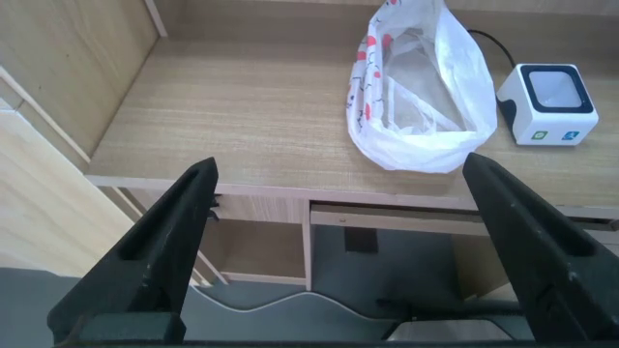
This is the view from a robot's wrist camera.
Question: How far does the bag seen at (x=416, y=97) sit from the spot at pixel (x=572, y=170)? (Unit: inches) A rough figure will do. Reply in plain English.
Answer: A straight line from the spot at pixel (x=572, y=170) to the bag seen at (x=416, y=97) would be 9 in long.

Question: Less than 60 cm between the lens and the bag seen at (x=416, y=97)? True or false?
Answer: true

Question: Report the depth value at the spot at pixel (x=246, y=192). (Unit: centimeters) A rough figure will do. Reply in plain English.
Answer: Relative to the camera, the spot at pixel (x=246, y=192) sits at a depth of 44 cm.

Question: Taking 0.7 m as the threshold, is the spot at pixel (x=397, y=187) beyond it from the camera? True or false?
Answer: false

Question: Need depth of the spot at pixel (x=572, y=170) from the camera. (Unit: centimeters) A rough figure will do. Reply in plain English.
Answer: The spot at pixel (x=572, y=170) has a depth from the camera of 45 cm.

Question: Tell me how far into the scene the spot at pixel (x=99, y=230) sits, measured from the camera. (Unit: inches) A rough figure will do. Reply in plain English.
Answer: The camera is separated from the spot at pixel (x=99, y=230) by 25 in.

